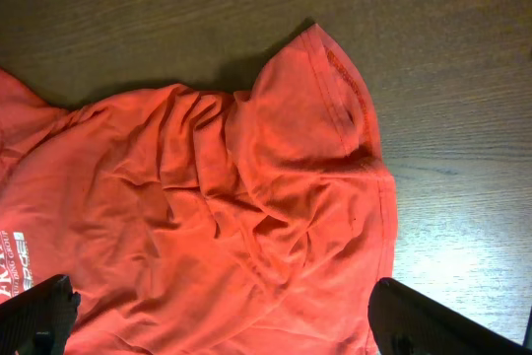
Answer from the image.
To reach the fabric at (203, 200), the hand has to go left.
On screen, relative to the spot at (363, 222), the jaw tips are lower.
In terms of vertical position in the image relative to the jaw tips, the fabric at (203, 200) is further up.
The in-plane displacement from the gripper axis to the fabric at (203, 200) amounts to 1.9 cm left and 8.1 cm down.
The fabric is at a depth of 31.4 cm.
